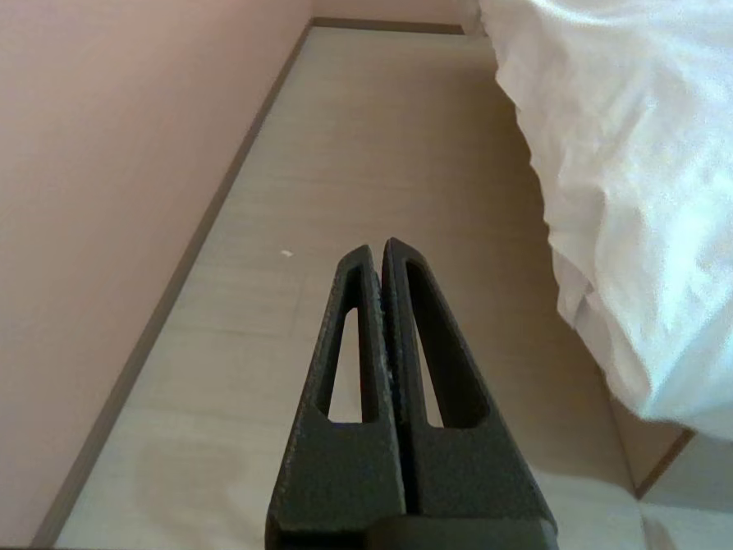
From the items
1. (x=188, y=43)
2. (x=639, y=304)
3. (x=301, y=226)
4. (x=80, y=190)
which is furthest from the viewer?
(x=301, y=226)

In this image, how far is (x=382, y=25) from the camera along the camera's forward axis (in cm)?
247.6

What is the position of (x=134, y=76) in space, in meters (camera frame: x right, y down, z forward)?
(-0.388, -0.330, 0.871)

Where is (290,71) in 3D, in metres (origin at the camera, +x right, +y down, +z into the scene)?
(-0.294, -0.780, 2.044)

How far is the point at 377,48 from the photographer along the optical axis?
2.264 meters

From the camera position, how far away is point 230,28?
1336mm

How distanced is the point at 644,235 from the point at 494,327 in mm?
652

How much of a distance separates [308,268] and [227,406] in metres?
0.392

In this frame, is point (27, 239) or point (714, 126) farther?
point (27, 239)

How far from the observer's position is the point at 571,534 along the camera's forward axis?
2.631ft

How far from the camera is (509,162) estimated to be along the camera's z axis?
1.614m

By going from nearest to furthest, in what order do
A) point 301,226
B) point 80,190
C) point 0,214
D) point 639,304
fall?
point 639,304 → point 0,214 → point 80,190 → point 301,226

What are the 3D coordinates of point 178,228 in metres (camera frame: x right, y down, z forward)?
(-0.399, -0.098, 1.112)

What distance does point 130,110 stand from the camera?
34.12 inches

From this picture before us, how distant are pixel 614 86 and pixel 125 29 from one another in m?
0.716

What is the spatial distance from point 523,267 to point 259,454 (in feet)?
2.408

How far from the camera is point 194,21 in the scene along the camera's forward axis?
3.595 feet

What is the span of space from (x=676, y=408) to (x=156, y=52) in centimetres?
94.7

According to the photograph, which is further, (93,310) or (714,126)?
(93,310)

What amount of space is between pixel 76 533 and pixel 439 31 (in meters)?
2.382

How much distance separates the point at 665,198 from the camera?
0.476 meters

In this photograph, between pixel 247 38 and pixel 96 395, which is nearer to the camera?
pixel 96 395

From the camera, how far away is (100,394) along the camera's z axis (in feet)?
2.760
